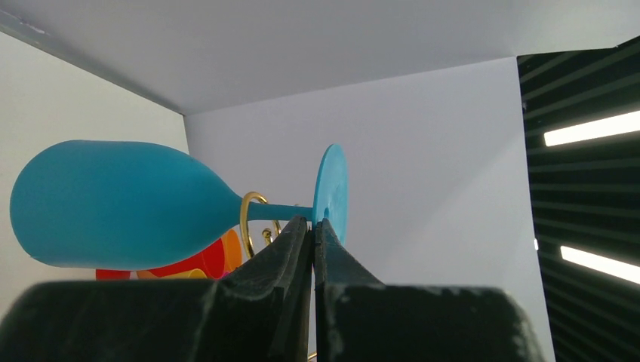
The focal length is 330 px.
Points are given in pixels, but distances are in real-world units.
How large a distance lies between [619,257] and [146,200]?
8.993 ft

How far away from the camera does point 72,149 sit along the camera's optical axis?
0.144 meters

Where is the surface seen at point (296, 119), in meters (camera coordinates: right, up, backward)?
(-0.079, 0.183, -0.920)

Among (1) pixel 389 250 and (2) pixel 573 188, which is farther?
(2) pixel 573 188

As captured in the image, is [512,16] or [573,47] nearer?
[512,16]

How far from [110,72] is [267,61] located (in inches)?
11.47

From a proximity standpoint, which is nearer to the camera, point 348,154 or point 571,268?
point 348,154

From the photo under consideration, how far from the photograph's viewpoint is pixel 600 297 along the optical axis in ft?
7.349

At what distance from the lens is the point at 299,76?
2.594 feet

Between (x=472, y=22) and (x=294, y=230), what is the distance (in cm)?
70.7

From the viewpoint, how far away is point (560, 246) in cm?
249.8

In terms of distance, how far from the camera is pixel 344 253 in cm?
9.9

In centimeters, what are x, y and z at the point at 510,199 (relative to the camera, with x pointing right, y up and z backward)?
(54.1, -4.3, -94.5)

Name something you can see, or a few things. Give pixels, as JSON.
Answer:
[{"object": "gold curl", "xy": [245, 219]}, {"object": "blue wine glass", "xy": [113, 204]}]

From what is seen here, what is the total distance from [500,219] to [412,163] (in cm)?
30.9

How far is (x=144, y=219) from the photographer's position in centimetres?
13.1

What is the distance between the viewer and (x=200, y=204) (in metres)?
0.142

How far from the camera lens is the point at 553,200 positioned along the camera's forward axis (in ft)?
8.141
